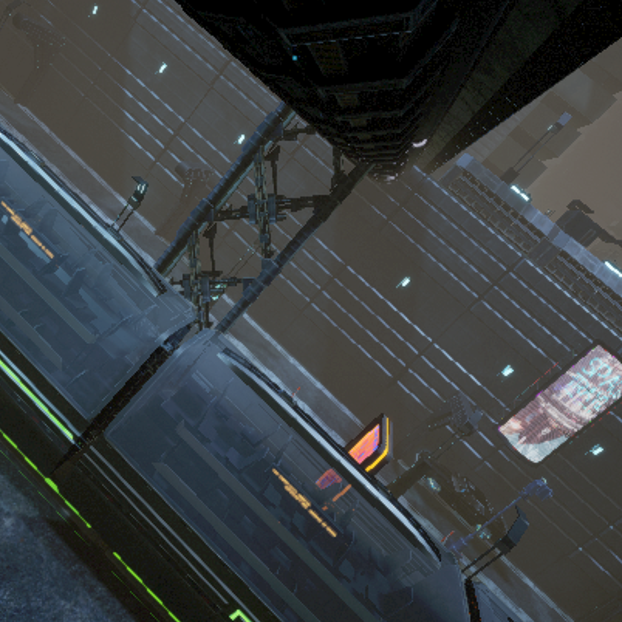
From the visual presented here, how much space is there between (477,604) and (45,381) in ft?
34.5

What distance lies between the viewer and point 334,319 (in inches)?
1078

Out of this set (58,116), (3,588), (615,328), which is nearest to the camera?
(3,588)

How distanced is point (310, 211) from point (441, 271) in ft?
24.3

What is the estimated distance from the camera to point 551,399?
26.8 metres

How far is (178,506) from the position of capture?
1094 cm

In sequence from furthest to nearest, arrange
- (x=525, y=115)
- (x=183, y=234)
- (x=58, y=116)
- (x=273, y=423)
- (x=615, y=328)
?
1. (x=525, y=115)
2. (x=58, y=116)
3. (x=615, y=328)
4. (x=273, y=423)
5. (x=183, y=234)

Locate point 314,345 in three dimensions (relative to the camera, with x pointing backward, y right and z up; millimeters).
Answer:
(-28109, 69, -1792)

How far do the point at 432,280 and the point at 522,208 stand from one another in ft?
18.1

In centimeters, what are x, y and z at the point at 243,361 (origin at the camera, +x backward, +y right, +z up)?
(-1135, -158, -110)

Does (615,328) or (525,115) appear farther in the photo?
(525,115)

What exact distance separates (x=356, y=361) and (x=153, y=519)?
17803 millimetres

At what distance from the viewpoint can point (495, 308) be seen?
2605 centimetres

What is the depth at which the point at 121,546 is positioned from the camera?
11.5 m

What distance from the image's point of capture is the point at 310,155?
2565 centimetres

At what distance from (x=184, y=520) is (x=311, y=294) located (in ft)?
57.6

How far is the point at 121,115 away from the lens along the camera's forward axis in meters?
26.7

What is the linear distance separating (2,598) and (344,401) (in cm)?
2010

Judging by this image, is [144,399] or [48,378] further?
[144,399]

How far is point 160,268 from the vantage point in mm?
14012

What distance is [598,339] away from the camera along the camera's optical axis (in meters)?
25.3

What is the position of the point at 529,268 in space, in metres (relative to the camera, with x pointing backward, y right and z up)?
(-25.35, 10.38, 2.23)

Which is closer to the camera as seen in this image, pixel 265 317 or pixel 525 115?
pixel 265 317
